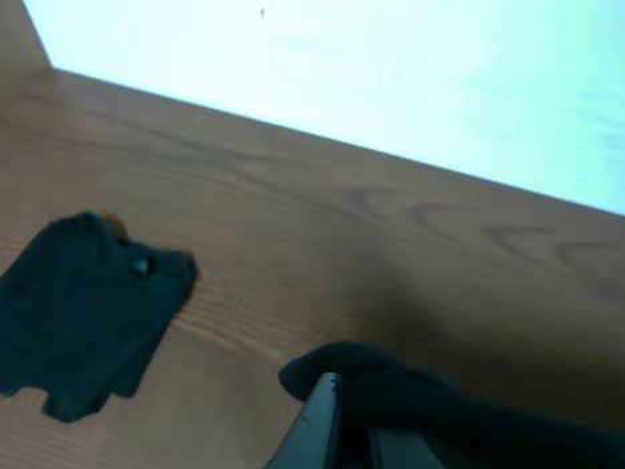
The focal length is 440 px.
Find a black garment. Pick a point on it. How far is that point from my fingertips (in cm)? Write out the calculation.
Where the fingertips would meet: pixel (341, 394), depth ≈ 9.5 cm
Black garment: pixel (62, 336), depth ≈ 40.0 cm
Ahead = object depth - fingertip depth = 40.0 - 9.5 = 30.5 cm
Right of the fingertips ≈ -26.3 cm
Down from the fingertips ≈ 5.4 cm
Straight-line distance = √(ahead² + right² + down²) = √(30.5² + (-26.3)² + 5.4²) = 40.6 cm
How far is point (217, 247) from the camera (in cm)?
51.6
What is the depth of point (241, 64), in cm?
59.7
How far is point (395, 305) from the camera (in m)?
0.502
